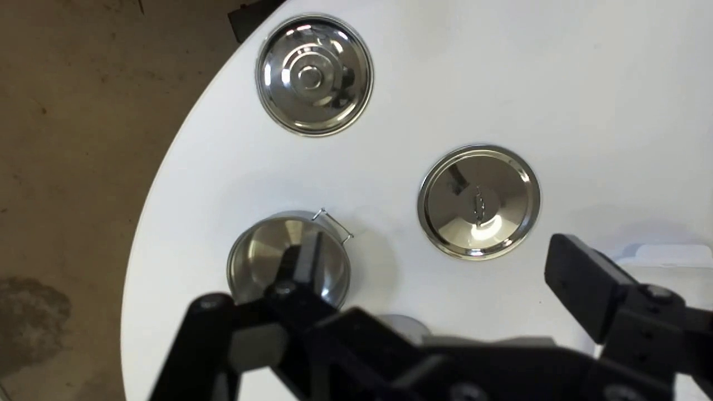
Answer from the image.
The lid at (479, 196) measures 9.9 cm across.
